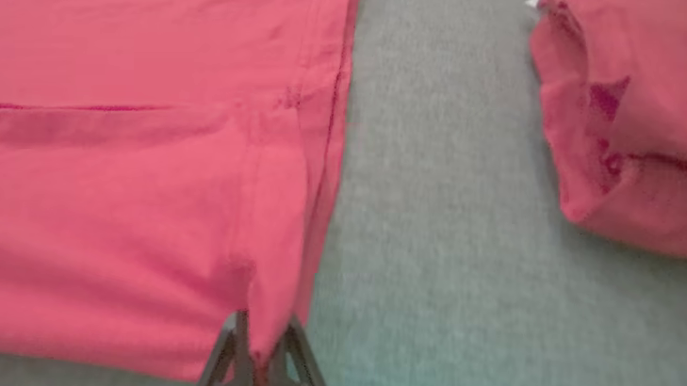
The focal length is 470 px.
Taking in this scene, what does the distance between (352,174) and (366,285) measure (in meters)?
0.04

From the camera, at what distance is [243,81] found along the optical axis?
17.7 cm

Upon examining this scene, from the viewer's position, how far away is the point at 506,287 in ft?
0.47

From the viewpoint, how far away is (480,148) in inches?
7.14

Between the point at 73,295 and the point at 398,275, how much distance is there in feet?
0.30

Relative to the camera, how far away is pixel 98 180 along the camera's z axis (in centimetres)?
13.1

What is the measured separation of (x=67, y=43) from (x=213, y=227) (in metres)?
0.12

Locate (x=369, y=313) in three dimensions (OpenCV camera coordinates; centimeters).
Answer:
(0.8, 3.3, 13.0)

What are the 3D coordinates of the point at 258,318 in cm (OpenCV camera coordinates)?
(-1.7, 2.6, 9.4)

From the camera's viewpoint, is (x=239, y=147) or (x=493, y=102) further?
(x=493, y=102)

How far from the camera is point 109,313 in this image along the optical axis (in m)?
0.11

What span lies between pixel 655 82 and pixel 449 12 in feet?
0.40

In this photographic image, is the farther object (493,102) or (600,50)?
(493,102)

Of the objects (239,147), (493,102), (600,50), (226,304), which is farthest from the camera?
(493,102)

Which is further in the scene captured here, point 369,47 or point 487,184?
point 369,47

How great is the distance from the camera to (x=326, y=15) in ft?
0.70

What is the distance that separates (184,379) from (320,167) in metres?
0.08

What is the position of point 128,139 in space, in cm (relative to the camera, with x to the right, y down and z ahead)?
(-6.8, -1.8, 14.4)

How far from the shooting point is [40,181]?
128 mm

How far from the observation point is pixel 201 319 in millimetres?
107

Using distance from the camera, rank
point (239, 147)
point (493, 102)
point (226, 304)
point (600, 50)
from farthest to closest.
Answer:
point (493, 102) > point (600, 50) > point (239, 147) > point (226, 304)

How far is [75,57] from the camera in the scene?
0.578 ft

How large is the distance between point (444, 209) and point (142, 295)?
98 millimetres
